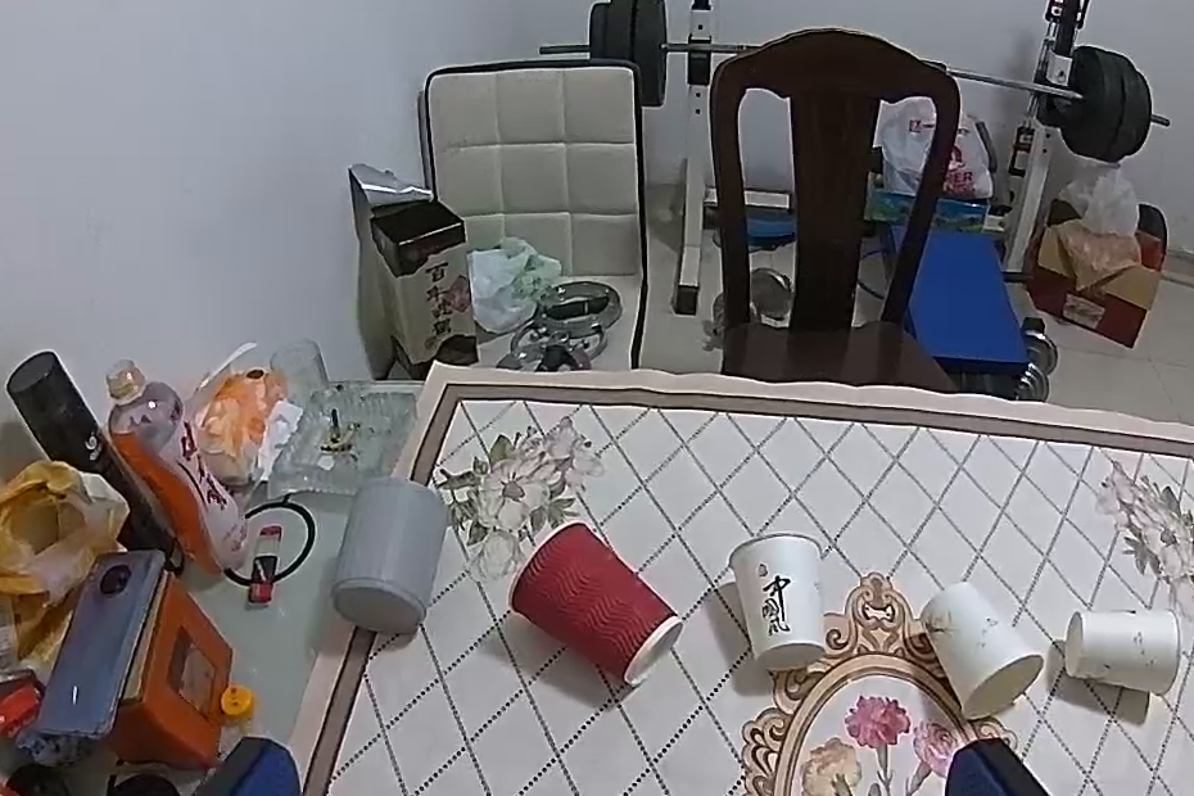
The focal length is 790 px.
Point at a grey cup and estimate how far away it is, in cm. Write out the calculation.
Pixel: (389, 552)
Opposite edges: (368, 631), (412, 482)
Span in pixels = √((412 − 368)² + (631 − 482)²) = 155 px
Actual span ≈ 12.4 cm
Distance from the camera = focal length × actual span / span in pixels = 790 × 12.4 / 155 = 63.2 cm
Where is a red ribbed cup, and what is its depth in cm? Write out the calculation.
Pixel: (592, 598)
Opposite edges: (526, 541), (653, 662)
Span in pixels = √((653 − 526)² + (662 − 541)²) = 175 px
Actual span ≈ 12.5 cm
Distance from the camera = focal length × actual span / span in pixels = 790 × 12.5 / 175 = 56.4 cm
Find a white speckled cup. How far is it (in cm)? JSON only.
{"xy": [982, 648], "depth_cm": 51.7}
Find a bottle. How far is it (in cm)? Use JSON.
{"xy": [168, 464], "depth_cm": 56.4}
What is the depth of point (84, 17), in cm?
49.1
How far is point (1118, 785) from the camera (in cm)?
49.6
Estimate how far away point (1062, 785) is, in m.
0.50
